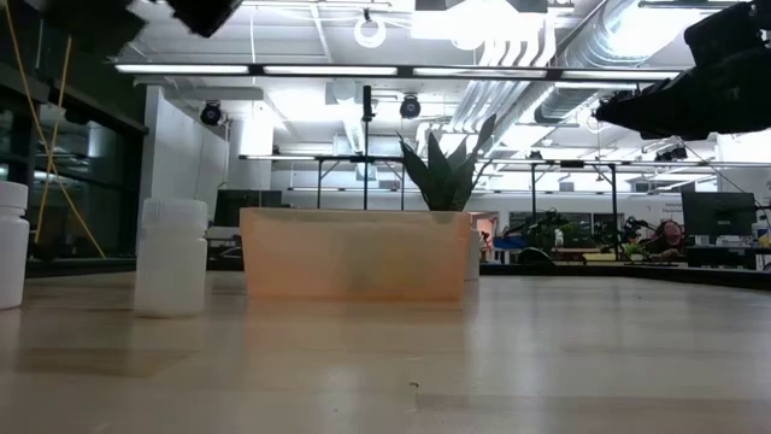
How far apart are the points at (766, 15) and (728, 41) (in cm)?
2.9
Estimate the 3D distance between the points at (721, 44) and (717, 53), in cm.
1.3
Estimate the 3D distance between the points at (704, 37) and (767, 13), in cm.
4.9
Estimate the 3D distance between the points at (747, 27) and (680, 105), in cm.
7.4
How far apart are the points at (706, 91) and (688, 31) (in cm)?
8.6
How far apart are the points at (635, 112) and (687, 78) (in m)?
0.047
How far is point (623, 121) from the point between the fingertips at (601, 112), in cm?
2.3
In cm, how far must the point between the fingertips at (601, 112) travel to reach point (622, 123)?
2.5
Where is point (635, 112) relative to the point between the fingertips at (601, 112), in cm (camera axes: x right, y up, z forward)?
2.2, -0.5, -2.0
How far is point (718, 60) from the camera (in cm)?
37.0
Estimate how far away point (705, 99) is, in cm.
35.2
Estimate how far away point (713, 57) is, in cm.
37.5
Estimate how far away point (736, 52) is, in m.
0.354
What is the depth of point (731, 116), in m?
0.363
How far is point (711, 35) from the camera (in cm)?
36.6
